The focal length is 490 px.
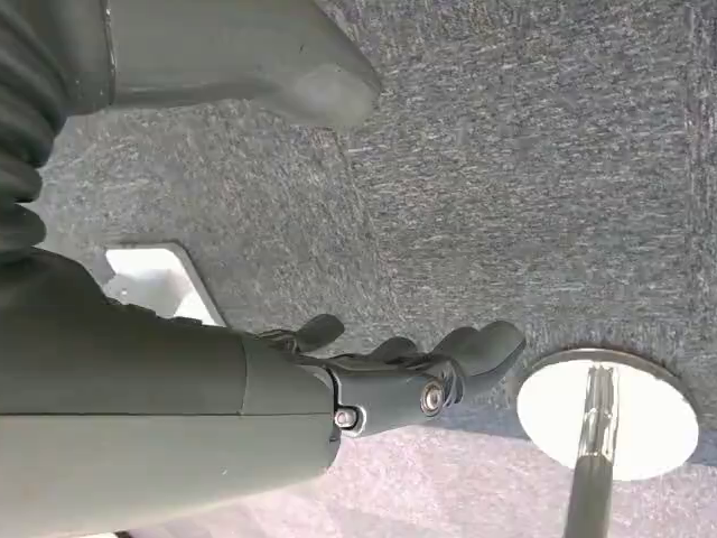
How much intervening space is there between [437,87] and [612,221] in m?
0.10

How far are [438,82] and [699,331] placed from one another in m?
0.17

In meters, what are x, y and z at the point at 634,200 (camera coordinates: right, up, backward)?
(0.120, 0.030, -0.202)

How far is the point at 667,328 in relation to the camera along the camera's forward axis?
0.23 m

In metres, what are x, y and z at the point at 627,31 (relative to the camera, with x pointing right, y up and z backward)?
(0.101, 0.089, -0.175)

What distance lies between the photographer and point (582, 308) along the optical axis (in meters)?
0.24

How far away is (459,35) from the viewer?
204mm

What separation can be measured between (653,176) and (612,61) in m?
0.05

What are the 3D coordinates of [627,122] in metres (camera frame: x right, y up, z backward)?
(0.109, 0.059, -0.188)

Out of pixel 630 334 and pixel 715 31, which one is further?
pixel 630 334

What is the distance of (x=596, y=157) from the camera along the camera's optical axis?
201 mm

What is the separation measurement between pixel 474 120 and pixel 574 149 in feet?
0.15

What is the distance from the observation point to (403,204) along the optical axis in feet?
0.84

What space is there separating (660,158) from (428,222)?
0.11m

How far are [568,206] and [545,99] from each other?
0.05 metres

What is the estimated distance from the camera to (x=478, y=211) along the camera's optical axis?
9.35 inches

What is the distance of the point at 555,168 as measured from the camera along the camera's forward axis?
0.21 metres

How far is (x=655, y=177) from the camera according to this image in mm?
194

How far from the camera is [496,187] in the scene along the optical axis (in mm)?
227
